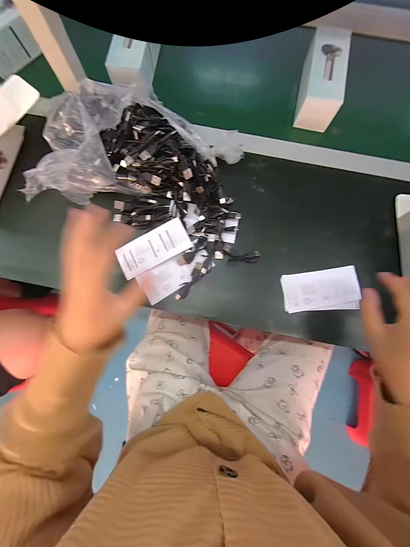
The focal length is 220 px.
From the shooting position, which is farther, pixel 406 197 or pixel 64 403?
pixel 406 197

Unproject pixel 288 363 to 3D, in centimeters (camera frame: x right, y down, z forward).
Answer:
(18.0, 19.5, 46.5)

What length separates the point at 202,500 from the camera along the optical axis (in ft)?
0.71

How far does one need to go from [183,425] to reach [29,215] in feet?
1.57

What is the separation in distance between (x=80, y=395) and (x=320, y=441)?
130.9cm

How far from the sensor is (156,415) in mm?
429

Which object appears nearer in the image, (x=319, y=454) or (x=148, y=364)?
(x=148, y=364)

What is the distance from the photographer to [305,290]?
1.141 ft

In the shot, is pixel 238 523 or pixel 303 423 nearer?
pixel 238 523

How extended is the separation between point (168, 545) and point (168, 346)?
0.33m

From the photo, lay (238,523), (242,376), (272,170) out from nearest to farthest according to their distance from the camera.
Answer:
(238,523), (272,170), (242,376)

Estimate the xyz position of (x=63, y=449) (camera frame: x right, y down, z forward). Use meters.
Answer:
(-0.173, 0.216, 0.265)

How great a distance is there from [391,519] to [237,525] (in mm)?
217

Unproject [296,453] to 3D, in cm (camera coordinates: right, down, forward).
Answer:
(17.0, 33.2, 39.9)

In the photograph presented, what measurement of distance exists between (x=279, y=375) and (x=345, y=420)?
0.87 m

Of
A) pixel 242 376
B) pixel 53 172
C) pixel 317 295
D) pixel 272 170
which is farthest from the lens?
pixel 242 376

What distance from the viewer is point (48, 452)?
0.25m

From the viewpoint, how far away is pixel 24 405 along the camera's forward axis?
24.6 centimetres

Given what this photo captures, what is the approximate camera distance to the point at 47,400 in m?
0.24

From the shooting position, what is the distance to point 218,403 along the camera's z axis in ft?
1.32

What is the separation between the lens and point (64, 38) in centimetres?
29.9

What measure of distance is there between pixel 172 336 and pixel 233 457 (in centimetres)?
25.2

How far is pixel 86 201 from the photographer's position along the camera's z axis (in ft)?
1.05
